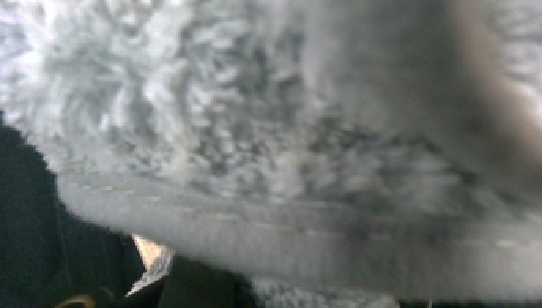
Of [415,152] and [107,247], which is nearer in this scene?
[415,152]

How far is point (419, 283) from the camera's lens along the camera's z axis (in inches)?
2.24

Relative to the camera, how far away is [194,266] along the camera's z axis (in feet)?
0.229

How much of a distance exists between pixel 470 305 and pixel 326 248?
0.029 meters

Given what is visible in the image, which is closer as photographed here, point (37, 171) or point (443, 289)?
point (443, 289)

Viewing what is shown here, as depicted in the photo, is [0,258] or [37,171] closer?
[0,258]

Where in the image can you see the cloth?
(309, 135)

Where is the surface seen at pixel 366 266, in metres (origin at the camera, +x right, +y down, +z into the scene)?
(0.016, 0.019, 0.057)

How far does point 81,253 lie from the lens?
18.8cm

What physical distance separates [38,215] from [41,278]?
0.033 metres

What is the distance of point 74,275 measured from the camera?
0.601 ft

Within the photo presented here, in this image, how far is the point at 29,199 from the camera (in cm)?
19.2

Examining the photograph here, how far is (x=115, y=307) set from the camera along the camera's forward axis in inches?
2.62

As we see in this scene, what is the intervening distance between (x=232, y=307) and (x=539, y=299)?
5.6cm

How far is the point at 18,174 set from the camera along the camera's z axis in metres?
0.196

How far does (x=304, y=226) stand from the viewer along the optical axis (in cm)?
5.9

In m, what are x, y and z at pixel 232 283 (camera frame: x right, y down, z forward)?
(-0.007, 0.025, 0.066)

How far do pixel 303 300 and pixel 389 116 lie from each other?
0.037 metres
